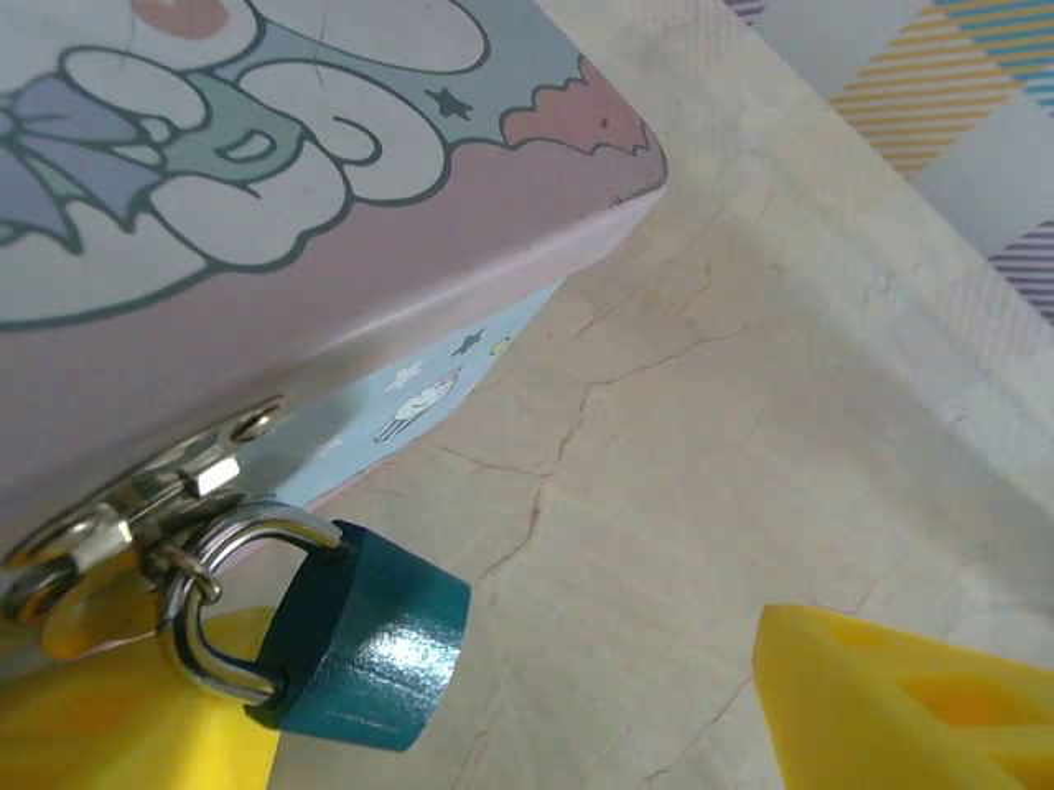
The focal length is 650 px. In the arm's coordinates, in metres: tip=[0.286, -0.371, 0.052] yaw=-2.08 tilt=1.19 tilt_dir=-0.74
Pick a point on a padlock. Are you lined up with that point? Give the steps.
Padlock: at (373, 641)
Where the gripper would land if it went straight down: (434, 693)
Gap right in the picture ≈ -0.024 m
Gap up in the picture ≈ -0.006 m, after correcting for the viewing angle (in raw pixels, the point is above the landing spot)
Picture right, in the arm's axes = (cos(yaw), sin(yaw)) = (cos(-2.08), sin(-2.08)) = (-0.487, -0.873)
Picture up, in the arm's axes = (-sin(yaw), cos(yaw)) = (0.873, -0.487)
Move = gap right × picture right + gap up × picture up = -0.024 × (-0.487, -0.873) + (-0.006) × (0.873, -0.487) = (0.006, 0.024) m
Goal = tip + move = (0.286, -0.371) + (0.006, 0.024) = (0.292, -0.347) m
Length of the move = √(0.006² + 0.024²) = 0.025 m
Lined up (within 0.02 m)? 0.025 ≥ 0.02, so no
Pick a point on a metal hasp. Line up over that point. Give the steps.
Metal hasp: at (149, 494)
Where the gripper would land if it went straight down: (434, 693)
Gap right in the picture ≈ -0.050 m
Gap up in the picture ≈ -0.004 m
Picture right, in the arm's axes = (cos(yaw), sin(yaw)) = (cos(-2.08), sin(-2.08)) = (-0.487, -0.873)
Picture up, in the arm's axes = (-sin(yaw), cos(yaw)) = (0.873, -0.487)
Move = gap right × picture right + gap up × picture up = -0.050 × (-0.487, -0.873) + (-0.004) × (0.873, -0.487) = (0.021, 0.046) m
Goal = tip + move = (0.286, -0.371) + (0.021, 0.046) = (0.307, -0.325) m
Length of the move = √(0.021² + 0.046²) = 0.051 m
Lined up to begin with (within 0.02 m)? 0.051 ≥ 0.02, so no
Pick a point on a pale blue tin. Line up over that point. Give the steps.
Pale blue tin: at (330, 247)
Where the gripper would land if it went straight down: (434, 693)
Gap right in the picture ≈ -0.043 m
Gap up in the picture ≈ 0.017 m
Picture right, in the arm's axes = (cos(yaw), sin(yaw)) = (cos(-2.08), sin(-2.08)) = (-0.487, -0.873)
Picture up, in the arm's axes = (-sin(yaw), cos(yaw)) = (0.873, -0.487)
Move = gap right × picture right + gap up × picture up = -0.043 × (-0.487, -0.873) + 0.017 × (0.873, -0.487) = (0.036, 0.029) m
Goal = tip + move = (0.286, -0.371) + (0.036, 0.029) = (0.322, -0.342) m
Length of the move = √(0.036² + 0.029²) = 0.046 m
Lined up to begin with (within 0.02 m)? 0.046 ≥ 0.02, so no
